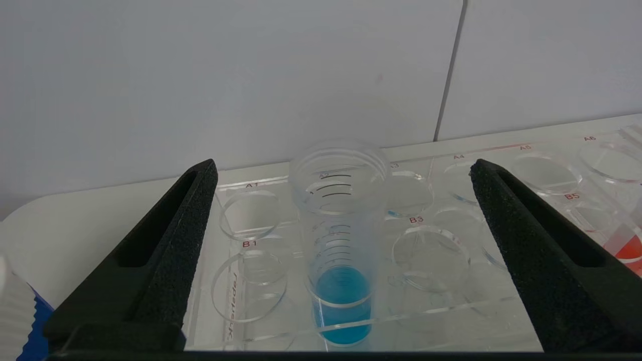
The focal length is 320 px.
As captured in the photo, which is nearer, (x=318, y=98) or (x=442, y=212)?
(x=442, y=212)

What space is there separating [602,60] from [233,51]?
292 millimetres

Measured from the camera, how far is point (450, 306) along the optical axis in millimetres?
190

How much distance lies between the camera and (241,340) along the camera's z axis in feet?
0.584

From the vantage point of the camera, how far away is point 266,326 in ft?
0.589

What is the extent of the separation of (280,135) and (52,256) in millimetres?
193

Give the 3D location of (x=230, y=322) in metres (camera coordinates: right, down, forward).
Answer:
(-0.050, 0.082, 0.184)

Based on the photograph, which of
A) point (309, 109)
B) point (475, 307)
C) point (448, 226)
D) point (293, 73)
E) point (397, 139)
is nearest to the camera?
point (475, 307)

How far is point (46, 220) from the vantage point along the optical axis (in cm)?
26.1

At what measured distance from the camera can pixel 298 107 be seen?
25.1cm

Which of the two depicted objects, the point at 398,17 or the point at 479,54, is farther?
the point at 479,54

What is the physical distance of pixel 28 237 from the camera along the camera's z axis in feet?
0.824

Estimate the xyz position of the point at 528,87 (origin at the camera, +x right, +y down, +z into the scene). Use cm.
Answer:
(17.5, -7.5, 26.7)

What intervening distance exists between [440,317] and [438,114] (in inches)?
6.40

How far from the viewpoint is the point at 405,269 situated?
19.3cm

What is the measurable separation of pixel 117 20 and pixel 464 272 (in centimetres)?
26.0

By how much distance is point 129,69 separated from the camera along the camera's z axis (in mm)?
215
